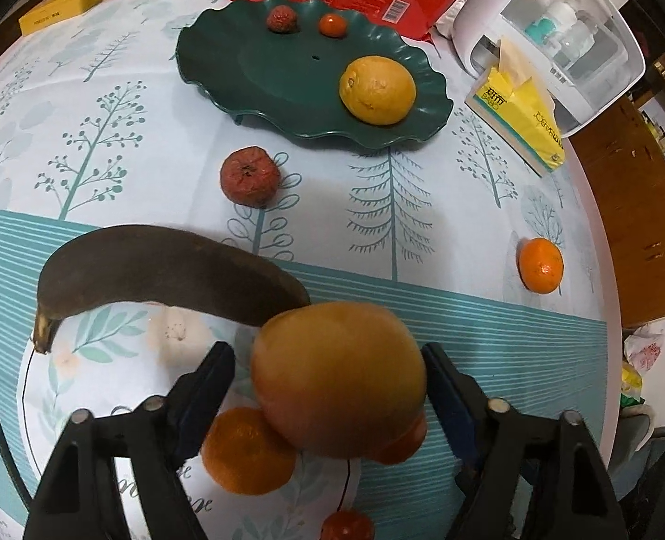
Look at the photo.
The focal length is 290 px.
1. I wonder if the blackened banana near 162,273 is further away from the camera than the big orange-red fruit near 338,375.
yes
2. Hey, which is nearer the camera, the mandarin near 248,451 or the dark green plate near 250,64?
the mandarin
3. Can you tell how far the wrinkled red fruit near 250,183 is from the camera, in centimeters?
12.9 centimeters
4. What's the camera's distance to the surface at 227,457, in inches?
3.3 inches
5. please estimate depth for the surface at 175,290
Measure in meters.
0.104 meters
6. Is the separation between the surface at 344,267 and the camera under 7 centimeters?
no
